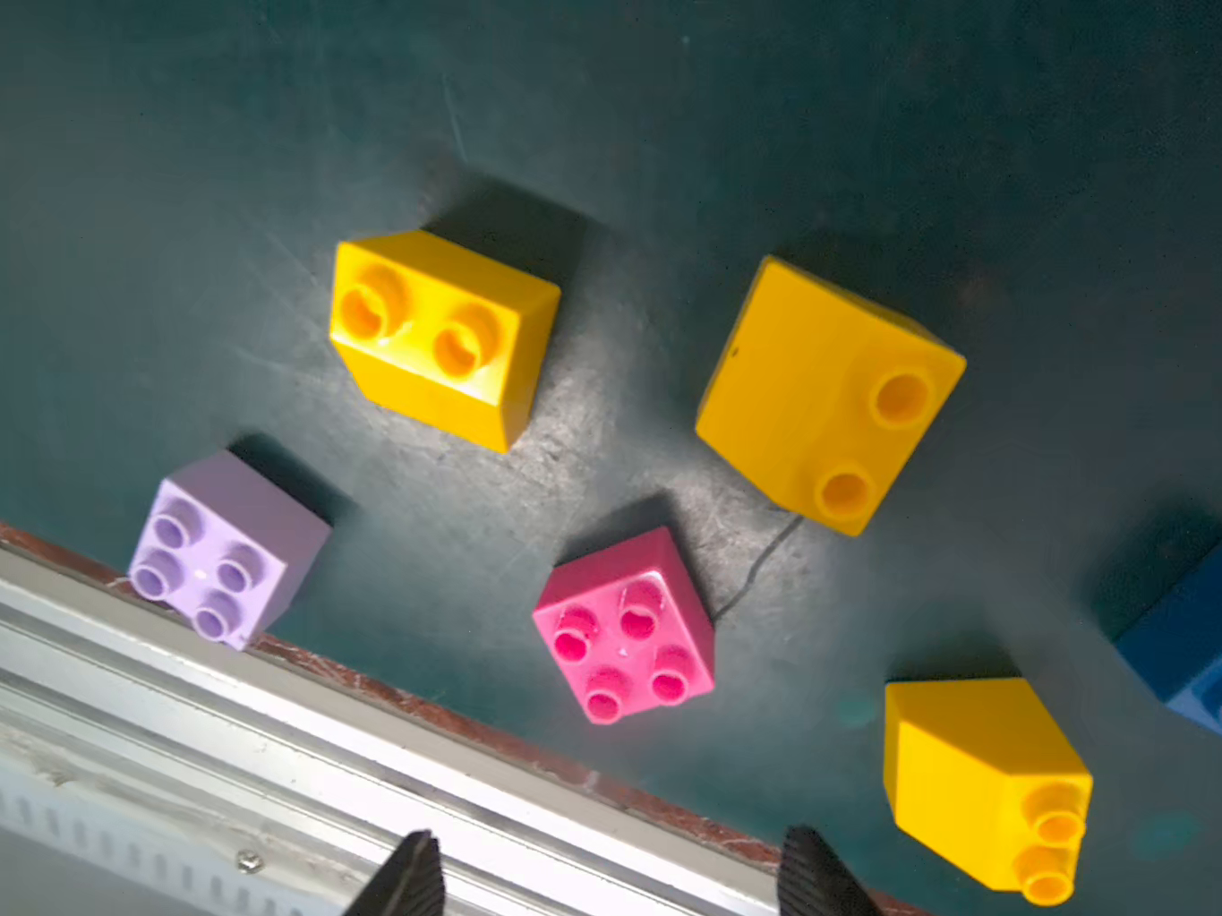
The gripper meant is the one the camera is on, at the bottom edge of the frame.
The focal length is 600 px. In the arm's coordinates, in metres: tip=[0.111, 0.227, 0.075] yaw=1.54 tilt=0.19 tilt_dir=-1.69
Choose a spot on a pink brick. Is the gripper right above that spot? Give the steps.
Pink brick: at (620, 617)
Spot straight below the gripper: (637, 671)
Offset right in the image ≈ -0.004 m
Offset up in the image ≈ 0.013 m
Image right, in the arm's axes = (cos(yaw), sin(yaw)) = (cos(1.54), sin(1.54)) = (0.031, 1.000)
Image up, in the arm's axes = (-sin(yaw), cos(yaw)) = (-1.000, 0.031)
Move = offset right * image right + offset up * image up = -0.004 * (0.031, 1.000) + 0.013 * (-1.000, 0.031) = (-0.013, -0.004) m
New position = tip + move = (0.111, 0.227) + (-0.013, -0.004) = (0.098, 0.223) m
Distance to move = sqrt((-0.013)^2 + (-0.004)^2) = 0.014 m
Lined up (within 0.02 m)? 0.014 < 0.02, so yes
